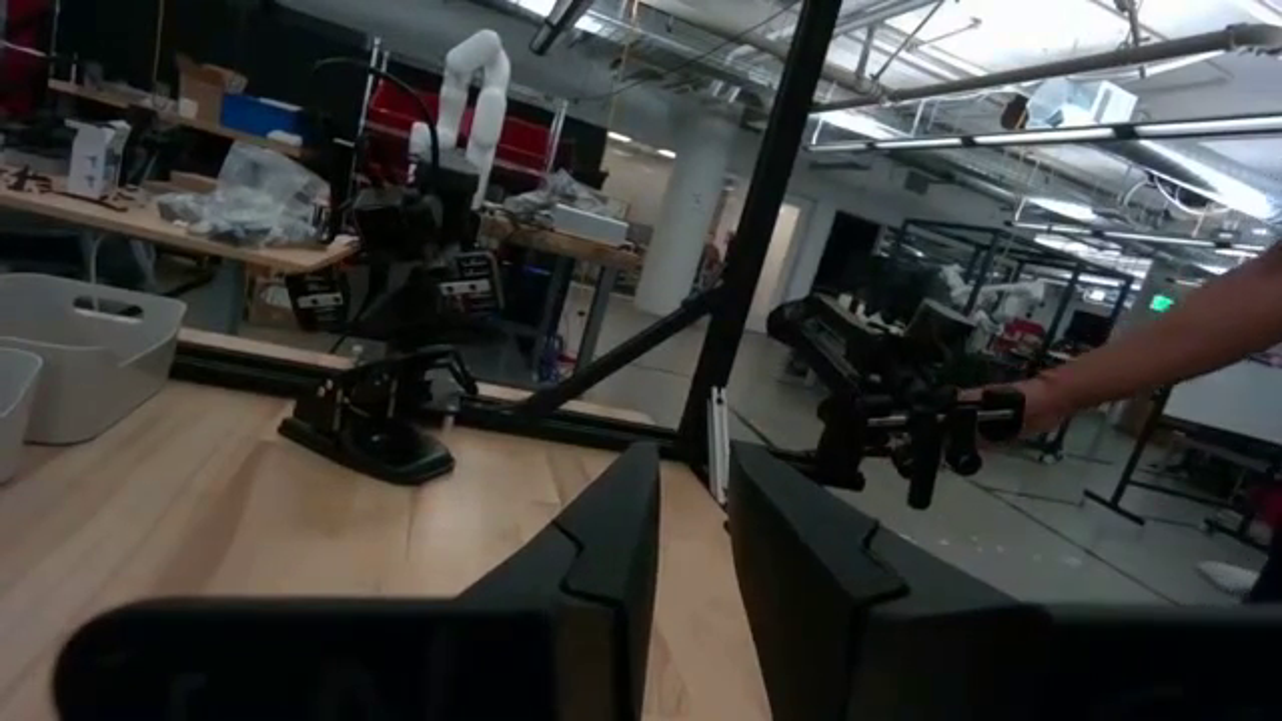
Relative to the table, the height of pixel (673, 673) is 0.0 cm.
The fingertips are 25.2 cm off the table.
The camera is 29.2 cm above the table.
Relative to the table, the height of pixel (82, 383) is 5.2 cm.
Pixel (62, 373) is 6.1 cm above the table.
